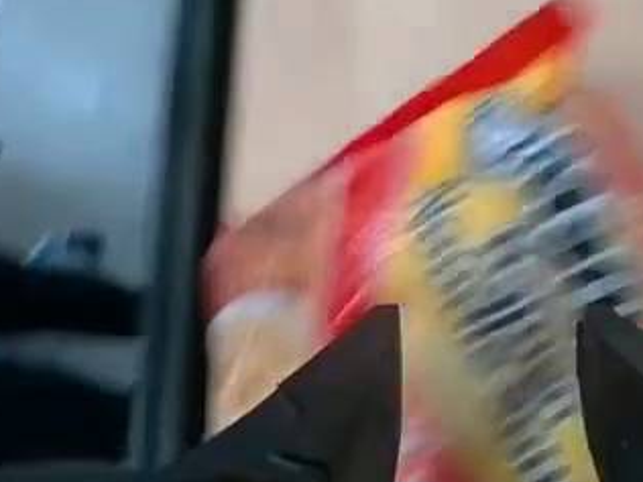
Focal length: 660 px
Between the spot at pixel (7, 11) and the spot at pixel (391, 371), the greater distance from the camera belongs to the spot at pixel (7, 11).
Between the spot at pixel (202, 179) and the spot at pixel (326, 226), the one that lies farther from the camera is the spot at pixel (202, 179).
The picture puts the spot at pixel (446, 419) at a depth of 116 millimeters.
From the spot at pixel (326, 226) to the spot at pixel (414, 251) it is 25 millimeters.
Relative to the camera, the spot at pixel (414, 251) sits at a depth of 127 millimeters.
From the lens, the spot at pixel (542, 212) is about 116 millimeters away.
